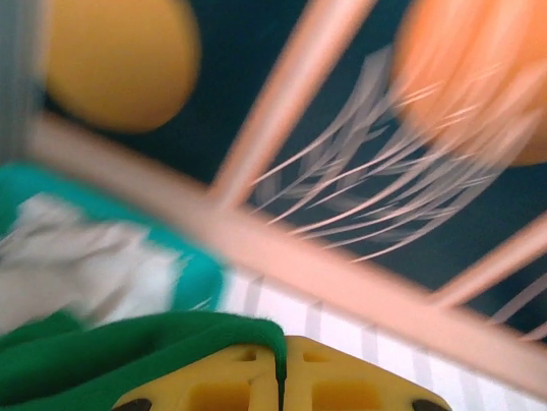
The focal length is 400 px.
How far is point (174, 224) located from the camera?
0.545 m

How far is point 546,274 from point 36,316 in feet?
1.932

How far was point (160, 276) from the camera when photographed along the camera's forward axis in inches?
17.51

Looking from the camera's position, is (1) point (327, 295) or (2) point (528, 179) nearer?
(2) point (528, 179)

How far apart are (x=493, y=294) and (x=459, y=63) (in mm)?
349

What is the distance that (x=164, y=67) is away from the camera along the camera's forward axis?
398 millimetres

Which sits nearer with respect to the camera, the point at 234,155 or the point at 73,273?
the point at 73,273

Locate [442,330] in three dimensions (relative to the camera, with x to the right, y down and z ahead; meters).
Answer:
(0.265, 0.195, 0.625)

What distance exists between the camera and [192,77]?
0.402 metres

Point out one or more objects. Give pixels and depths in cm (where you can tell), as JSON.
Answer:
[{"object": "green t-shirt", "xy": [37, 379]}, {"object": "basket", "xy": [195, 270], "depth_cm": 44.7}]

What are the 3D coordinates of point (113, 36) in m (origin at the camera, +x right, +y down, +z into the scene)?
(-0.153, -0.162, 0.382)

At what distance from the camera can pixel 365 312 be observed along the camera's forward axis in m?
0.620

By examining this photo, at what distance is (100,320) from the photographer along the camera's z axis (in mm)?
389

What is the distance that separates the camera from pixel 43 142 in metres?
0.476

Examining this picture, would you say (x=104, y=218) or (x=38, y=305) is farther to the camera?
(x=104, y=218)

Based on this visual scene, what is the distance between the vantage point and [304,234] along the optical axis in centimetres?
52.7

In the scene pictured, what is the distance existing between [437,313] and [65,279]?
505 millimetres

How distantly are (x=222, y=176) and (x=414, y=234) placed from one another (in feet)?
0.816
